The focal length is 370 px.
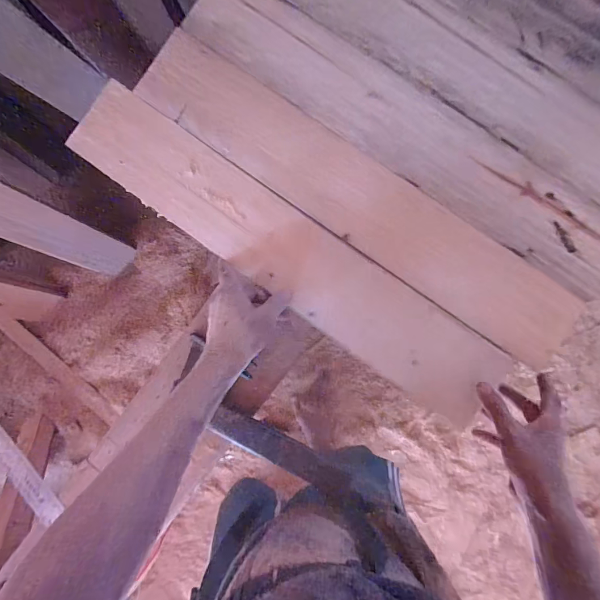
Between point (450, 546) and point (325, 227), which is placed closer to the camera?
point (325, 227)

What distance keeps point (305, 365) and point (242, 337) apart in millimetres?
836

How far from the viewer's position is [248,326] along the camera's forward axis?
40.1cm

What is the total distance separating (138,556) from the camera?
30.1 centimetres

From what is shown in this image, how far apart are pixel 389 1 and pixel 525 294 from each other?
0.411m

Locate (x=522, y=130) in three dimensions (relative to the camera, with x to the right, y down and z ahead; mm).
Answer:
(281, -215, 469)

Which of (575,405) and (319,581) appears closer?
(319,581)

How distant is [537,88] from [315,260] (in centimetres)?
35.0

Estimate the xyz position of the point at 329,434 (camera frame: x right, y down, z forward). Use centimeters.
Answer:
(9.6, 43.6, 120.2)

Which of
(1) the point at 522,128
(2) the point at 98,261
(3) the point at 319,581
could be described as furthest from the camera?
(2) the point at 98,261

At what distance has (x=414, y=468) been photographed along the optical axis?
120.7 centimetres

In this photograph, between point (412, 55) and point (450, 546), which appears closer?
point (412, 55)

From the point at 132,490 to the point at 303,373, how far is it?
931 millimetres

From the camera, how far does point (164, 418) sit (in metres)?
0.339

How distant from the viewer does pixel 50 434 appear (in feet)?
3.467

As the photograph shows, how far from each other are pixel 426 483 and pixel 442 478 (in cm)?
5.4

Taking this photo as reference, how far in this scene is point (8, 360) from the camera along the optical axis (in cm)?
109.0

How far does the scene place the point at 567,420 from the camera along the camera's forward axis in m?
1.189

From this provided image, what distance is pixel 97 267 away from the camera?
3.676 feet

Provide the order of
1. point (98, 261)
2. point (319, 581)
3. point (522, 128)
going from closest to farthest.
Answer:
1. point (319, 581)
2. point (522, 128)
3. point (98, 261)

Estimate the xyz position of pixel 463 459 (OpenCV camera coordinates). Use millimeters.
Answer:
(525, 514, 1195)

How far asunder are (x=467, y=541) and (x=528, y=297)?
1087 mm

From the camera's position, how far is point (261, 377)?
50.0 cm
